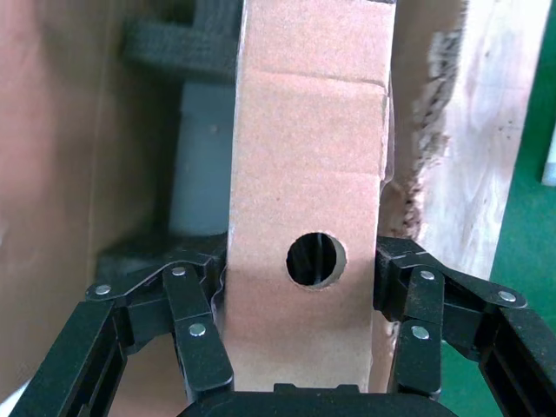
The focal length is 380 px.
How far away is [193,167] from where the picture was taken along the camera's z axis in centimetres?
48.2

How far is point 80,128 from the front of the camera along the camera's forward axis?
1.164 ft

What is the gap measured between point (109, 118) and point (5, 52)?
0.433ft

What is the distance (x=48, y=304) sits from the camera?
344 millimetres

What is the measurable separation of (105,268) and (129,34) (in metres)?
0.249

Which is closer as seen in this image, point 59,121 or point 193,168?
point 59,121

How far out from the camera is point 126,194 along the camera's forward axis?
45.5 cm

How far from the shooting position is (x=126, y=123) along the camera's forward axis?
43.0 centimetres

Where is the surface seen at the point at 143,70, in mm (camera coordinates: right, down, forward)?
(-153, -157, 430)

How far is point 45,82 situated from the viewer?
1.001ft

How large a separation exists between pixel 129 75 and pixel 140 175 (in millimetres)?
120

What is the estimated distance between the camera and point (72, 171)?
35.3 cm

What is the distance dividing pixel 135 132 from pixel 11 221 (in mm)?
193

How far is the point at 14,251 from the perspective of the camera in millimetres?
296

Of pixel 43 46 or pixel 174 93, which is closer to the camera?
pixel 43 46

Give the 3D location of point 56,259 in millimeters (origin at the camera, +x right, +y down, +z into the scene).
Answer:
(-206, 48, 349)

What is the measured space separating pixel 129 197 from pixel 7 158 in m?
0.186

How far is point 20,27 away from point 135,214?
9.87 inches

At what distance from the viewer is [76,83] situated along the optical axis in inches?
13.35

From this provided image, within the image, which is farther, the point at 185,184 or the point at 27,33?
the point at 185,184

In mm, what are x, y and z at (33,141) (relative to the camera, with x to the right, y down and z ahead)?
(-197, -54, 301)
